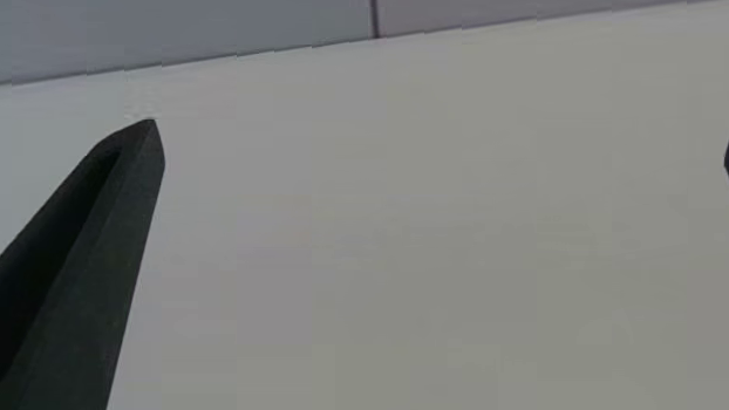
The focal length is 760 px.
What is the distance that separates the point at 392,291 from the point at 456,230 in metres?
0.060

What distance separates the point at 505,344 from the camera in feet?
1.214

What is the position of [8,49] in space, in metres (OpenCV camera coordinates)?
(-0.279, -0.123, 0.601)

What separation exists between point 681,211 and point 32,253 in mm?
410

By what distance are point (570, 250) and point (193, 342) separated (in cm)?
20.8

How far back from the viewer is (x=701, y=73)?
54.9 cm

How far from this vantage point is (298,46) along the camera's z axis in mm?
629

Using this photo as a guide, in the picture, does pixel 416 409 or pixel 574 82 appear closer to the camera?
pixel 416 409

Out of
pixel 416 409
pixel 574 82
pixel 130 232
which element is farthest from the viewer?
pixel 574 82

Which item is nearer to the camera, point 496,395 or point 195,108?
point 496,395

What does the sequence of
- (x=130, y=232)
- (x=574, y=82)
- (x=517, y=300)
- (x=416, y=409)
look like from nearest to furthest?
(x=130, y=232) → (x=416, y=409) → (x=517, y=300) → (x=574, y=82)

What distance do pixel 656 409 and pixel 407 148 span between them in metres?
0.240

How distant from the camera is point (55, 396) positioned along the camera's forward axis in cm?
8.0

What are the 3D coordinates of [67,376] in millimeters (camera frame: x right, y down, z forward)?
(-32, 18, 83)

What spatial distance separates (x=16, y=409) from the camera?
71 mm

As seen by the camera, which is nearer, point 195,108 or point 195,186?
point 195,186

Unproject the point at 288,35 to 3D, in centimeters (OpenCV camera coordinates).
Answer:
(-6.2, -14.0, 62.2)

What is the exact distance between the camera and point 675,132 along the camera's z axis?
19.51 inches

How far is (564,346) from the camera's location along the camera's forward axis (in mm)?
367

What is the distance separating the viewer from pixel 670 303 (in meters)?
0.380

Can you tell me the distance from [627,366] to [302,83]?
337 millimetres

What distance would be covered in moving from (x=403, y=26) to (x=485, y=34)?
0.227 ft

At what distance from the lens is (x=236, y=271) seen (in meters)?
0.430
